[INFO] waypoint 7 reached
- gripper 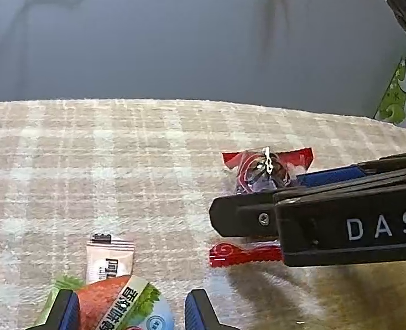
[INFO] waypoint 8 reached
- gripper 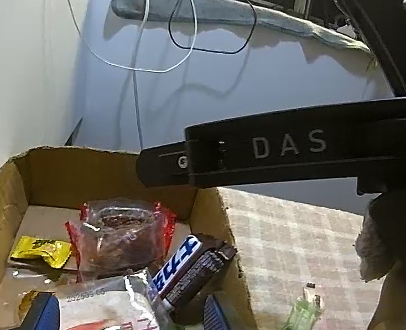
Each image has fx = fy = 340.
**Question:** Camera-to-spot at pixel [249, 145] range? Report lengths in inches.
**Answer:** Around 3.9 inches

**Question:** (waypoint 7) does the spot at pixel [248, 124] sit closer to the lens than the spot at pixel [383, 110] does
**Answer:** Yes

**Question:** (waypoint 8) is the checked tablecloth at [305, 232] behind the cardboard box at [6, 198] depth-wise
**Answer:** Yes

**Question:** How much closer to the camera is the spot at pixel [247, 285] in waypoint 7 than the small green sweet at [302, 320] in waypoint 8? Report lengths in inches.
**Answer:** 3.6 inches

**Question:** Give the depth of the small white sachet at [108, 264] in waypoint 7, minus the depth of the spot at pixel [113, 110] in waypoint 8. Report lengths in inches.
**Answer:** -24.6 inches

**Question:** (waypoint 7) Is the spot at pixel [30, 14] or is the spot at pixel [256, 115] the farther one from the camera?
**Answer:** The spot at pixel [30, 14]

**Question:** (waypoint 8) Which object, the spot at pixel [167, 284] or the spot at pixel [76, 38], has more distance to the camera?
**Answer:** The spot at pixel [76, 38]

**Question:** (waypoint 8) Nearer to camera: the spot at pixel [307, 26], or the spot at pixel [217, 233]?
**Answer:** The spot at pixel [217, 233]

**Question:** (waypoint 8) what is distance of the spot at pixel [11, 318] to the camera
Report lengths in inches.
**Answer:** Around 7.3 inches

